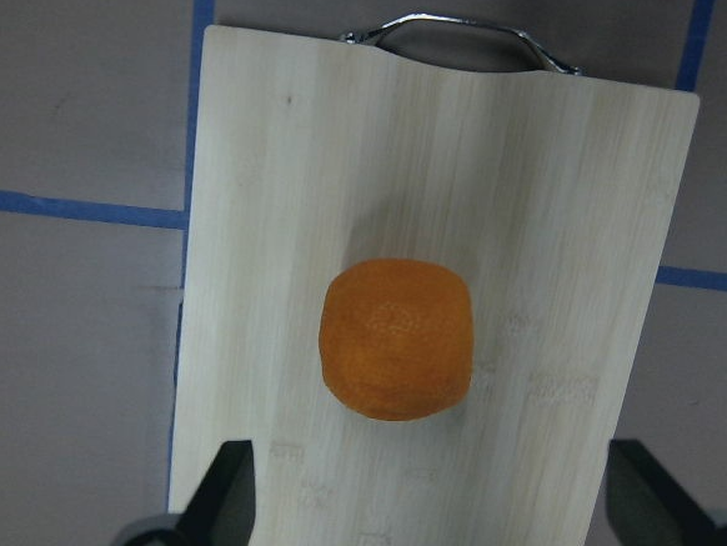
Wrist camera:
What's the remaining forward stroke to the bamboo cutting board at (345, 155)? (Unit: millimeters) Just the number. 103
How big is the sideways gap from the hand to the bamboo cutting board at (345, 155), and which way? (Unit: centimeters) left 2.8
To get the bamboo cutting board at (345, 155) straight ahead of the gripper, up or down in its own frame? up
